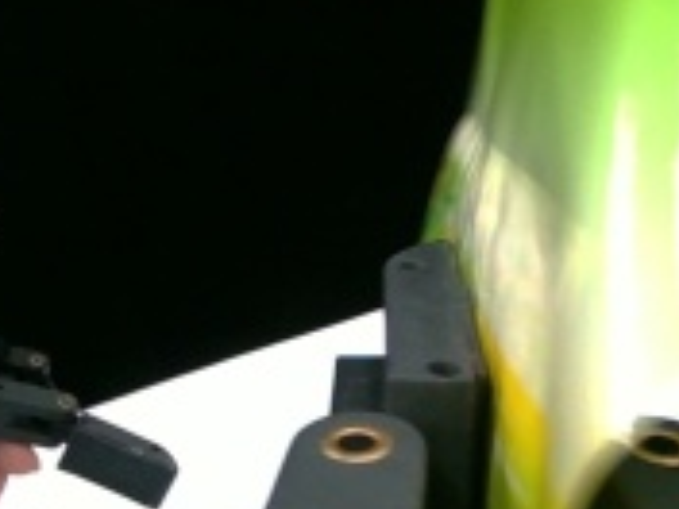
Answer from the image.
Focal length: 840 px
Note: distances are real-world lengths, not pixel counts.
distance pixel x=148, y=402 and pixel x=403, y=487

It comes to 41.4 centimetres.

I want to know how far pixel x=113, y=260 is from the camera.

Close to 104.4 centimetres.

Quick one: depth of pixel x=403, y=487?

I'd estimate 6.6 centimetres.

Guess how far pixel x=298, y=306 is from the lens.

118.7 centimetres or so.

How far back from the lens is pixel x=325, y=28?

That's 104.2 centimetres.

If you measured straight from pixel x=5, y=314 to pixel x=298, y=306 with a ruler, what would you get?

The distance is about 38.0 centimetres.

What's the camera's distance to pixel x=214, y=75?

Maybe 100.6 centimetres.

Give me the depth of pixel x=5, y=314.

It's 101.3 centimetres away.

